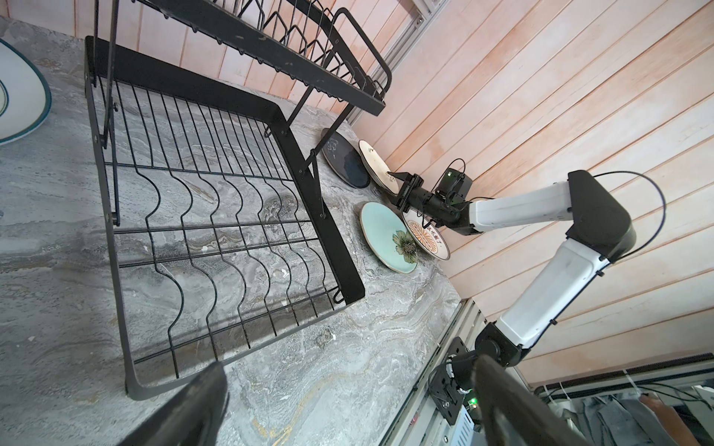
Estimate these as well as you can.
The z-distance from the camera to the black dish rack near (320, 216) is 45.4 cm.
From the black dish rack near (320, 216) to pixel (547, 388) it is 79.1 cm.
From the viewpoint of this photo, pixel (609, 73) is 56.5 cm away.
The straight-line distance between pixel (457, 372) and pixel (248, 204) is 49.5 cm.
Pixel (275, 91) and pixel (457, 372) differ in depth, and the closer of them is pixel (457, 372).
